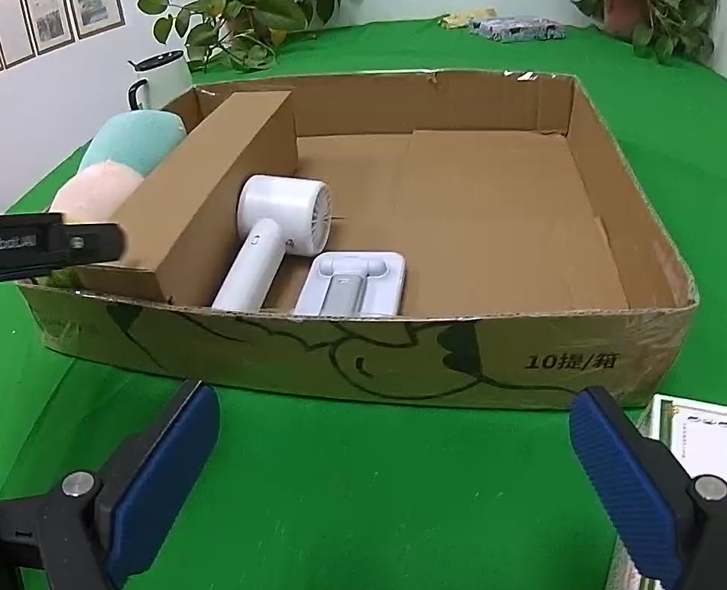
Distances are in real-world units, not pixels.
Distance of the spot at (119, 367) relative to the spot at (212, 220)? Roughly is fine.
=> 5in
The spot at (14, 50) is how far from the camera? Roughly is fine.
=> 51in
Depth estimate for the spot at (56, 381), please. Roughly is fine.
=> 11in
